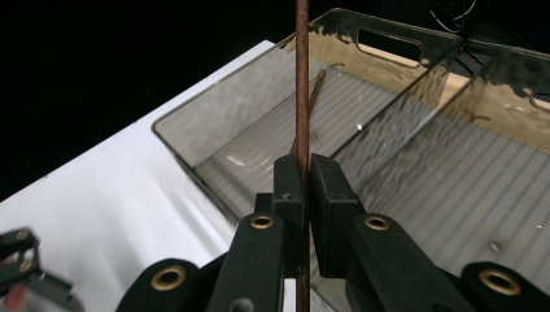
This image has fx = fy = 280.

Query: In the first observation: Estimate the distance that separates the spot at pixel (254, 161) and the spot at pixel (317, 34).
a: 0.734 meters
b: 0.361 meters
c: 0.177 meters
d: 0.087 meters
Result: c
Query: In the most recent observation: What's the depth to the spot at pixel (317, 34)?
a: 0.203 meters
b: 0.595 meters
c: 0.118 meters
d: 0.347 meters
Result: d
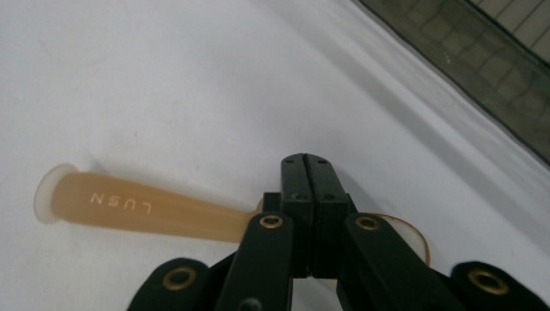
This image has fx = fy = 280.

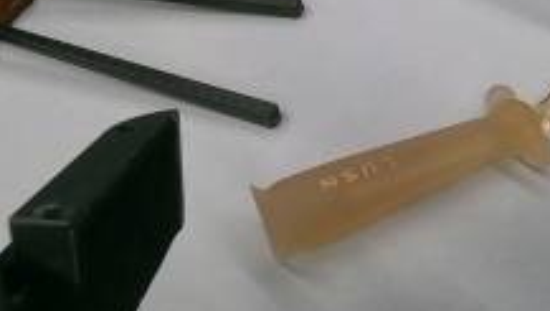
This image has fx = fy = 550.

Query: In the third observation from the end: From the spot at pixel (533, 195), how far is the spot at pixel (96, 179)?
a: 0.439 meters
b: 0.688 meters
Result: a
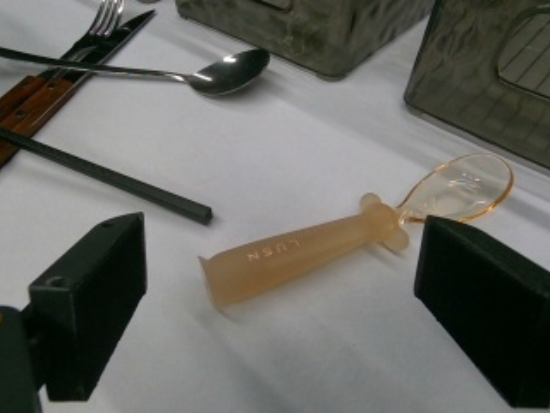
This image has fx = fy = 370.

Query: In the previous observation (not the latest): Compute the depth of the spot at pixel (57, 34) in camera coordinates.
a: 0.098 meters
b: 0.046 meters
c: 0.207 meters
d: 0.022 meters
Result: c
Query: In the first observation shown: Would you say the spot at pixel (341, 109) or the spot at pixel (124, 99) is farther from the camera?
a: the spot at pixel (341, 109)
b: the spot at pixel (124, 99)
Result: b
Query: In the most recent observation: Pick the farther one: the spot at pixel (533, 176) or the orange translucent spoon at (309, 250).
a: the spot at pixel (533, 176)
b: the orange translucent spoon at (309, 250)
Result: a
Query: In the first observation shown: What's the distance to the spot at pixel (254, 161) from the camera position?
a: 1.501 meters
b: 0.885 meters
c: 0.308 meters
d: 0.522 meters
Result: c
